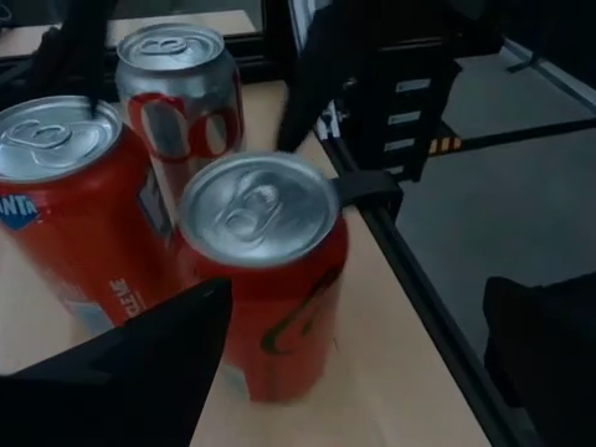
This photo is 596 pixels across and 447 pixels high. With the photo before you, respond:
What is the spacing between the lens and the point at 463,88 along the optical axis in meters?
2.133

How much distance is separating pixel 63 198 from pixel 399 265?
200mm

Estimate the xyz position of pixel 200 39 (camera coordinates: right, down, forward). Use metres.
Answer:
(-0.052, -0.099, 0.220)

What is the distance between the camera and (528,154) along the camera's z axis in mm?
1697

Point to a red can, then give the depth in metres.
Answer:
(261, 260), 0.128 metres

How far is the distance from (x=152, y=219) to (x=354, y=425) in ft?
0.477

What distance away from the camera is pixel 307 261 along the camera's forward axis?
0.132 m

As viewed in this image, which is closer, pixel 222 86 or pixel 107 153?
pixel 107 153

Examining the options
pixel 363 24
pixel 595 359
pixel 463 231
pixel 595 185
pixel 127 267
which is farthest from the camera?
pixel 595 185

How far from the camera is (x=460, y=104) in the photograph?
79.71 inches

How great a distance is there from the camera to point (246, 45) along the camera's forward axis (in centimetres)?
43.9

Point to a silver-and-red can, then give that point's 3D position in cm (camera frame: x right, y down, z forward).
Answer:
(180, 112), at (-5.9, -5.7, 20.9)

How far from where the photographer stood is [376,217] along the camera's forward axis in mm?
303

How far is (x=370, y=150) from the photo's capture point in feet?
1.722

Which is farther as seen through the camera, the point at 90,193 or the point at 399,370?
the point at 399,370

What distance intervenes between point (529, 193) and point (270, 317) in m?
1.677

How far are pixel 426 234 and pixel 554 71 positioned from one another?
64.10 inches

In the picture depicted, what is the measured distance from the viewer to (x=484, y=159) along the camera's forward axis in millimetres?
1669

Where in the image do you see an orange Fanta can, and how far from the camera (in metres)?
(50,198), 0.154 metres

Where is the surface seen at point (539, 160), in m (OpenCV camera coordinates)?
(1.051, -0.273, 1.672)
